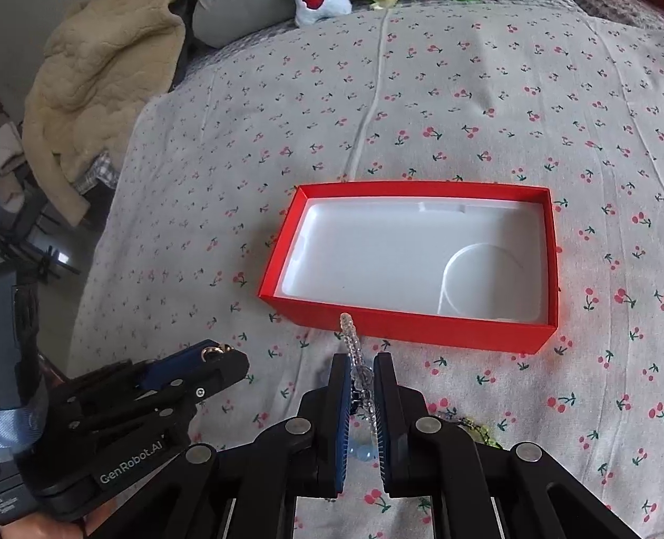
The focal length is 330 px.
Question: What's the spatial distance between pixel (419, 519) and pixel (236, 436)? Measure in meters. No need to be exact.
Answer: Roughly 0.15 m.

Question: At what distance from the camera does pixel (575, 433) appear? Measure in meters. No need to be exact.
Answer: Roughly 0.14 m.

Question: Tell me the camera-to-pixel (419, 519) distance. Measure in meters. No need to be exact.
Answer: Roughly 0.15 m.

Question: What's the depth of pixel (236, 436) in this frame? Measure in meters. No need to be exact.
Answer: Roughly 0.22 m.

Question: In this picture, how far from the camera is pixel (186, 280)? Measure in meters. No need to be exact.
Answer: Roughly 0.32 m.

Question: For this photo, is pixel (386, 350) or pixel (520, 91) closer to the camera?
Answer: Pixel (386, 350).

